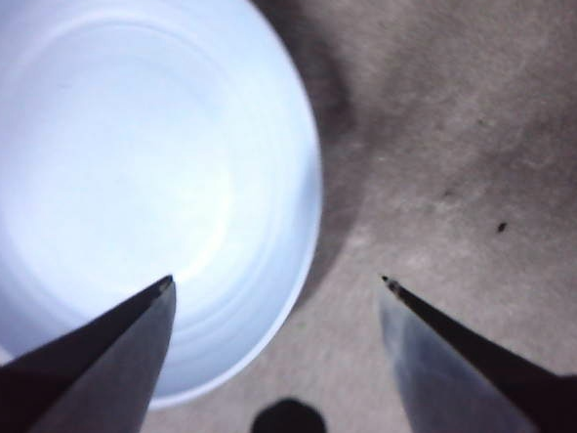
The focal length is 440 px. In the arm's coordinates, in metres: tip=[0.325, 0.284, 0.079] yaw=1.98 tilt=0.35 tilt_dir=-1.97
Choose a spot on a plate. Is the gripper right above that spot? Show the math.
Plate: at (142, 144)
Where the gripper would land: (304, 259)
Gap right in the picture ≈ -0.080 m
Gap up in the picture ≈ 0.044 m
Picture right, in the arm's axes = (cos(yaw), sin(yaw)) = (cos(1.98), sin(1.98)) = (-0.398, 0.917)
Picture up, in the arm's axes = (-sin(yaw), cos(yaw)) = (-0.917, -0.398)
Move = gap right * picture right + gap up * picture up = -0.080 * (-0.398, 0.917) + 0.044 * (-0.917, -0.398) = (-0.009, -0.091) m
Target = tip + move = (0.325, 0.284) + (-0.009, -0.091) = (0.316, 0.193) m
Distance to move = sqrt((-0.009)^2 + (-0.091)^2) = 0.091 m
Lined up (within 0.02 m)? 0.091 >= 0.02, so no
